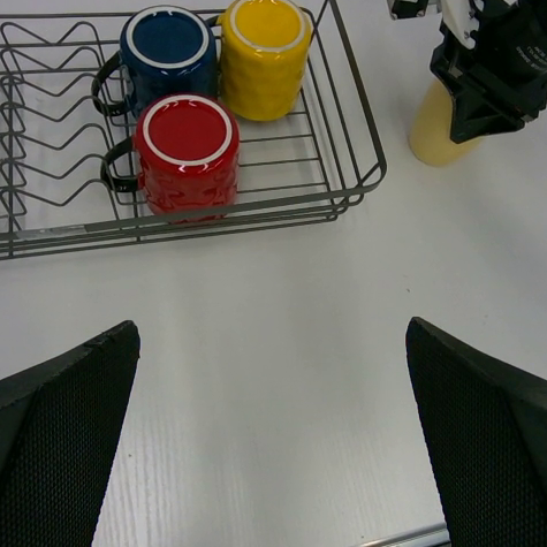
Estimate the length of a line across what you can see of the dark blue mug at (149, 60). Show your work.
Physical size: about 10.8 cm
Endpoints: (97, 73), (215, 44)
Size in the image = sqrt((215 - 97)^2 + (73 - 44)^2) = 122 px
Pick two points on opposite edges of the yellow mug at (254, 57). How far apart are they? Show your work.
Physical size: about 7.9 cm
Endpoints: (221, 57), (306, 57)
Size in the image = 306 - 221 = 85 px
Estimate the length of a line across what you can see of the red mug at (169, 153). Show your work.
Physical size: about 10.8 cm
Endpoints: (108, 153), (237, 153)
Size in the image = 237 - 108 = 129 px
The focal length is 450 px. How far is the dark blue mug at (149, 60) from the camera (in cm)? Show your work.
Distance from the camera = focal length * physical size / size in the image = 450 * 10.8 / 122 = 39.8 cm
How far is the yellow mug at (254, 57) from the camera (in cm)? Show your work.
Distance from the camera = focal length * physical size / size in the image = 450 * 7.9 / 85 = 41.8 cm
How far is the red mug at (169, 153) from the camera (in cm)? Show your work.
Distance from the camera = focal length * physical size / size in the image = 450 * 10.8 / 129 = 37.7 cm
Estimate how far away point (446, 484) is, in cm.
11.2
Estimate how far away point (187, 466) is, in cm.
36.9
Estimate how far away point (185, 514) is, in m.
0.357
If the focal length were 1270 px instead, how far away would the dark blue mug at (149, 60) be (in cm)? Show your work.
Distance from the camera = focal length * physical size / size in the image = 1270 * 10.8 / 122 = 112.4 cm
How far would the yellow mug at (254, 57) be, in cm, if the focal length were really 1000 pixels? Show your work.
Distance from the camera = focal length * physical size / size in the image = 1000 * 7.9 / 85 = 92.9 cm
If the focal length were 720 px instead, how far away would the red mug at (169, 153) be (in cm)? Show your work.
Distance from the camera = focal length * physical size / size in the image = 720 * 10.8 / 129 = 60.3 cm
